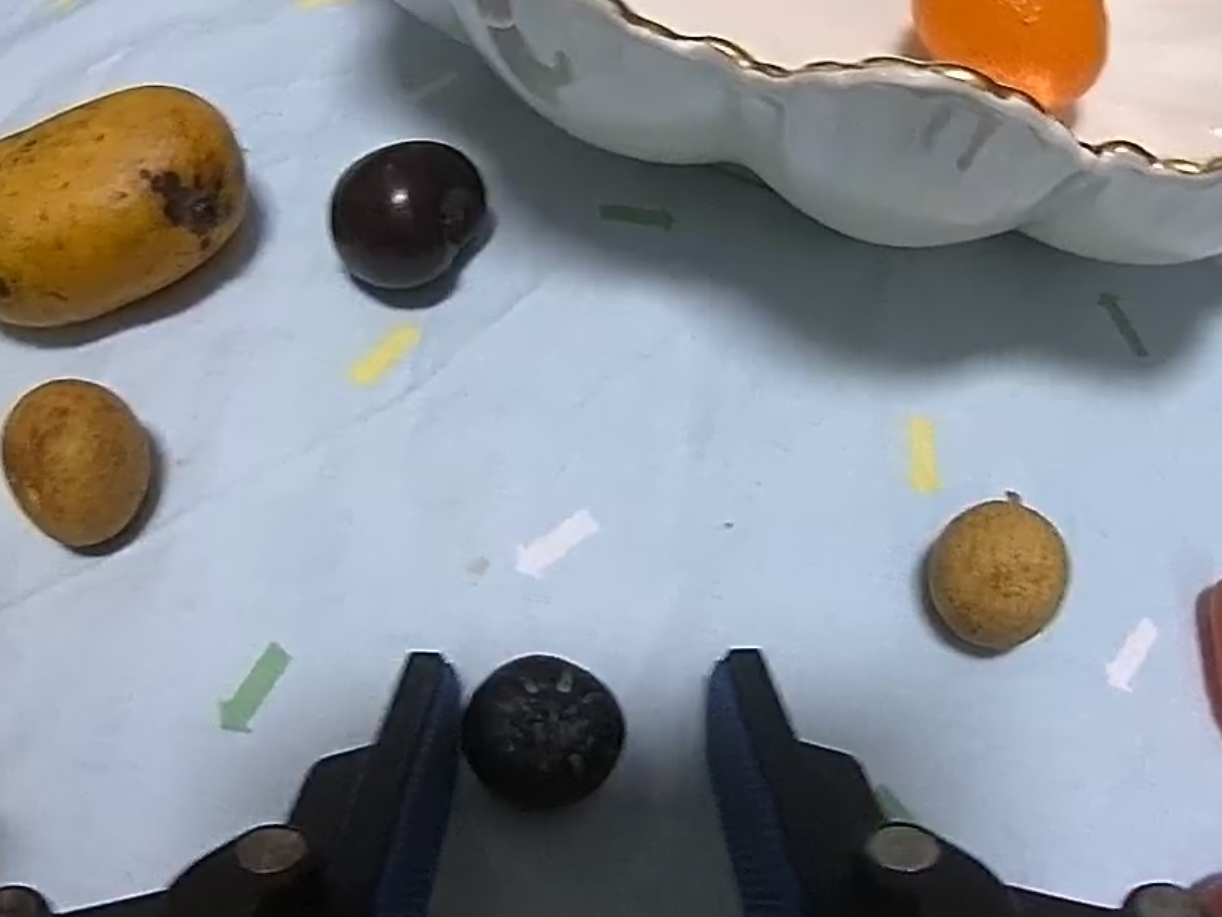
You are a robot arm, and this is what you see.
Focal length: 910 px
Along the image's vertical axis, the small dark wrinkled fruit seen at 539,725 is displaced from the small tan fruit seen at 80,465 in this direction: down.
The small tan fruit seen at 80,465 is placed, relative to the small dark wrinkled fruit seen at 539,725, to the left in this shot.
